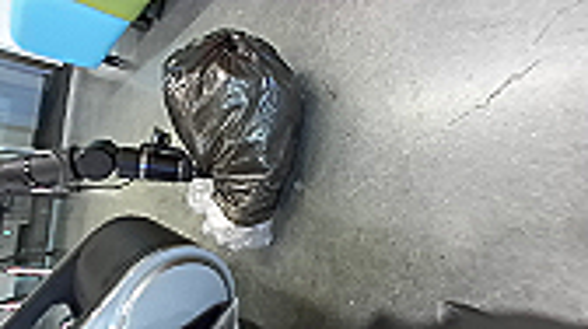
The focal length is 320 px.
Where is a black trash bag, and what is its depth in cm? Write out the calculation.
Pixel: (229, 89)
Endpoints: (202, 44), (282, 188)
Apparent size = √((282 − 202)² + (188 − 44)²) = 165 px
Real size ≈ 27.1 cm
Depth = focal length × real size ÷ apparent size = 320 × 27.1 ÷ 165 = 52.6 cm
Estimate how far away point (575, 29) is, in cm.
33.1
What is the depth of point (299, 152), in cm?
59.7
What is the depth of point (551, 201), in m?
0.325
